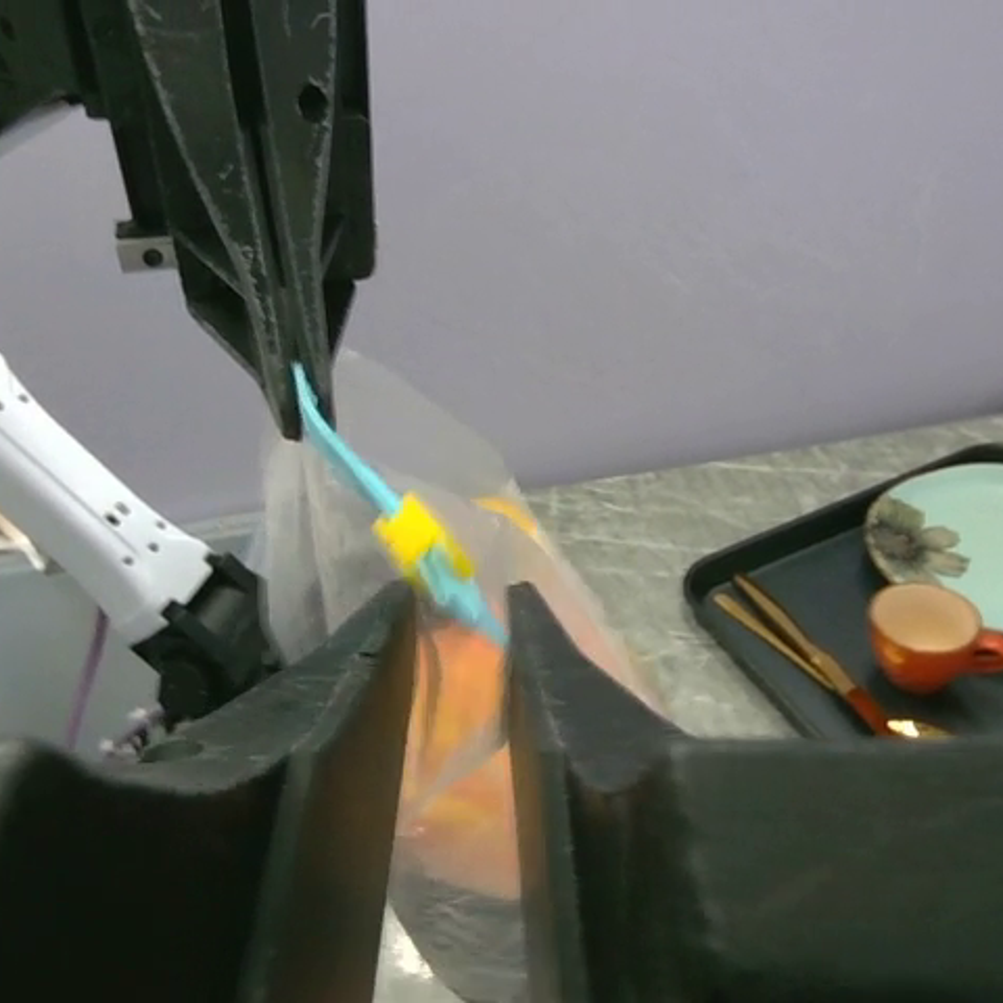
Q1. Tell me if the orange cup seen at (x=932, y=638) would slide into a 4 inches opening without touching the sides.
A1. Yes

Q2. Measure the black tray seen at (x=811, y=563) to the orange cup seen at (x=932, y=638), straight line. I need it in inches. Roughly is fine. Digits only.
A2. 6

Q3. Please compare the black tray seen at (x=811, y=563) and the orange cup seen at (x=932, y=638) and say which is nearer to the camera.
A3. orange cup

